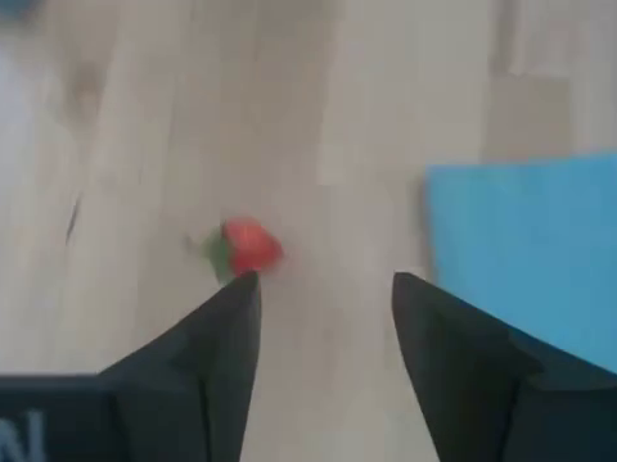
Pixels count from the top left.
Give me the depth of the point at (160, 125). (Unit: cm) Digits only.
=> 25.5
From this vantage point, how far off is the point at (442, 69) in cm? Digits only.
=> 25.7
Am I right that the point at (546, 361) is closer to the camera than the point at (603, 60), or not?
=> yes
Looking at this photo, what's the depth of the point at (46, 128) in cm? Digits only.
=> 25.5
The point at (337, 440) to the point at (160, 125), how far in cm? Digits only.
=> 21.2
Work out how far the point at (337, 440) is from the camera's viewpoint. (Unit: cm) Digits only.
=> 22.7
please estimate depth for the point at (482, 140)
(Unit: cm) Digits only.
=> 25.0
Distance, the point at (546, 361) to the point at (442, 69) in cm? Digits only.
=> 22.7
